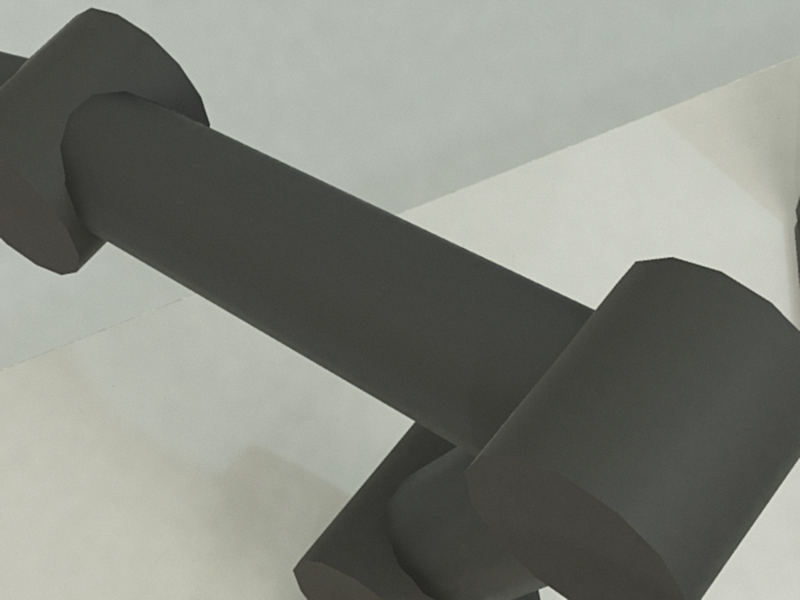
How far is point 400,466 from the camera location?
2.581 feet

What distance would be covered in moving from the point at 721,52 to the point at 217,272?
1388 millimetres

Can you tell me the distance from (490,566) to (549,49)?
1.384 meters

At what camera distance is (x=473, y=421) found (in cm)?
62.1

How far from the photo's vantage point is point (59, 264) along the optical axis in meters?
0.839

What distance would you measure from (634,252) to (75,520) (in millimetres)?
345

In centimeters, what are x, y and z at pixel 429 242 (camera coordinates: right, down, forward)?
(1.1, -2.2, 67.1)

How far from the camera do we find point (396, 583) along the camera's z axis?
750 mm

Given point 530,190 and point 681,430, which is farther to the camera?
point 530,190

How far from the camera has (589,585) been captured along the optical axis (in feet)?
1.965

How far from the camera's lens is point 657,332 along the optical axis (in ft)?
1.903

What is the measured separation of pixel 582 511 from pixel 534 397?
0.045 meters

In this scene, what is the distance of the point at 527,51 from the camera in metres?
2.002

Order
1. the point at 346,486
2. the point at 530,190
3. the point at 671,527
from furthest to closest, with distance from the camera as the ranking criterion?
1. the point at 530,190
2. the point at 346,486
3. the point at 671,527

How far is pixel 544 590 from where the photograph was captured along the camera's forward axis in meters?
0.908

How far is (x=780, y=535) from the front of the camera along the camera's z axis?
92.8cm

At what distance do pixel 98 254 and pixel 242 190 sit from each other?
1.153 meters

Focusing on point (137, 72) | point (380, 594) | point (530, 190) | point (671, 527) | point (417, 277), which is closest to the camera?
point (671, 527)

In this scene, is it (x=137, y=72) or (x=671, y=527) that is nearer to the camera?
(x=671, y=527)

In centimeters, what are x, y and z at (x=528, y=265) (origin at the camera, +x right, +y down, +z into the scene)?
(7.3, -1.9, 100.7)

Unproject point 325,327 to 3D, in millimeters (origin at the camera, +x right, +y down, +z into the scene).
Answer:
(-28, 10, 673)

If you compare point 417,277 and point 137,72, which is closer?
point 417,277

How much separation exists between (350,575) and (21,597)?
8.89 inches
